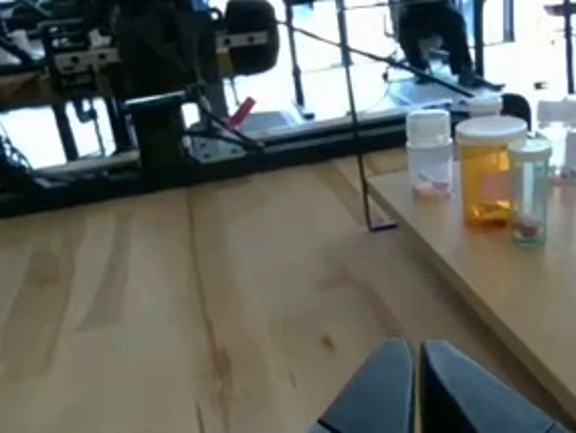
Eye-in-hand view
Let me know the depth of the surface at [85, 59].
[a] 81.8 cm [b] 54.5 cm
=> b
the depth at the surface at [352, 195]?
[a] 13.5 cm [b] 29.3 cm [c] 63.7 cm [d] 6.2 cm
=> c
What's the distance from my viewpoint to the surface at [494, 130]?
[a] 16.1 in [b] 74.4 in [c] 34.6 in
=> a
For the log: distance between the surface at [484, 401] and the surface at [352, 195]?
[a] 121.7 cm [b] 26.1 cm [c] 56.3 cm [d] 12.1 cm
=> c
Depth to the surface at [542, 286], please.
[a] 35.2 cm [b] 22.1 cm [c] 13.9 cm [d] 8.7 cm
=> a
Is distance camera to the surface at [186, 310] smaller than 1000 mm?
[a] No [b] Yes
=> b
